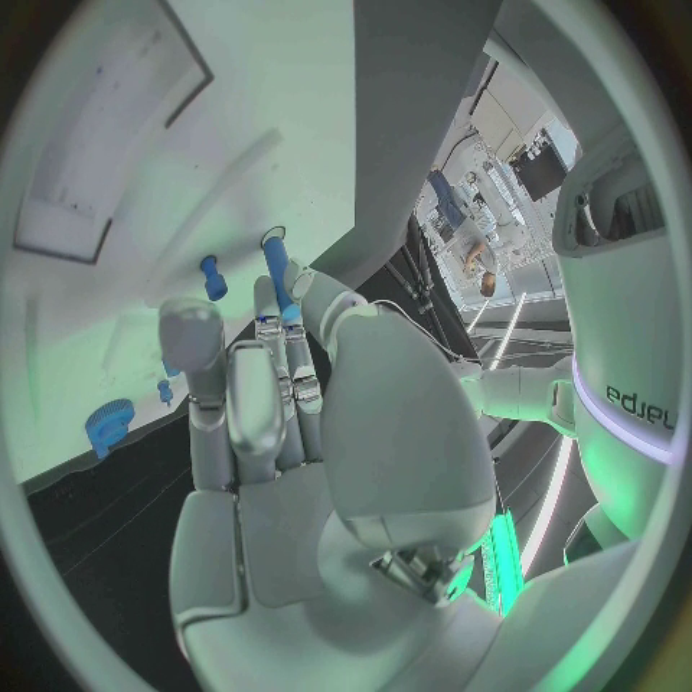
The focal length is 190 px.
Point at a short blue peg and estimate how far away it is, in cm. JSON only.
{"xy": [214, 276], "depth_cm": 9.8}
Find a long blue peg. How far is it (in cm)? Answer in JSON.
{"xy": [276, 270], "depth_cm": 12.4}
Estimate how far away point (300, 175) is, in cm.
10.5
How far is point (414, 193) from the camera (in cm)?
25.9
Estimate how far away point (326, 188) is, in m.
0.132
